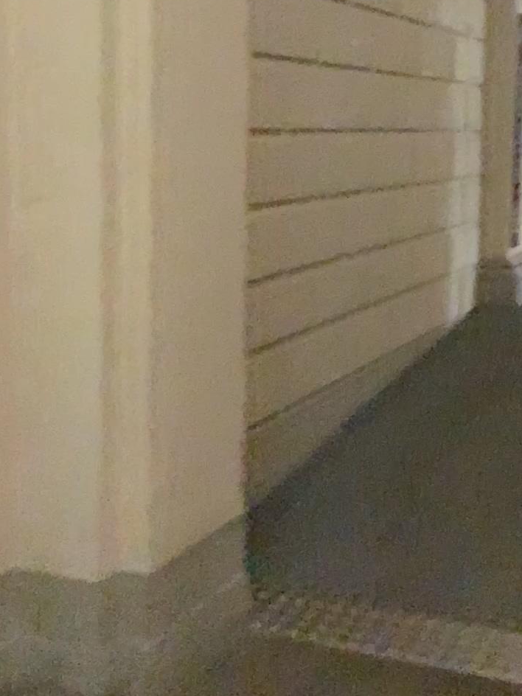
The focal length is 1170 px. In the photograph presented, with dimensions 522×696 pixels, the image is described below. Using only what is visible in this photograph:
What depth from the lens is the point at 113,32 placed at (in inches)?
113

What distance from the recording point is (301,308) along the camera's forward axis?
15.5 feet

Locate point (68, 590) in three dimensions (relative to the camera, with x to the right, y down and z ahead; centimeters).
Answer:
(-50, 63, 319)

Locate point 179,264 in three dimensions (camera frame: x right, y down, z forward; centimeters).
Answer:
(-22, -23, 318)

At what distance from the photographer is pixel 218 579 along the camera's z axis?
353cm

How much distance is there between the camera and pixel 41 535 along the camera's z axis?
3187mm

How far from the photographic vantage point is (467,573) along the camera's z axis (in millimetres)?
3900

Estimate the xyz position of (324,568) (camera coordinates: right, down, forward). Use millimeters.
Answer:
(209, 721, 3956)

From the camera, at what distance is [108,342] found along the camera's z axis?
3.03 meters

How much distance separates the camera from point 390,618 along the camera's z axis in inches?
142

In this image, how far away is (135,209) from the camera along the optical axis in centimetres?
300

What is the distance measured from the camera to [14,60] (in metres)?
2.94
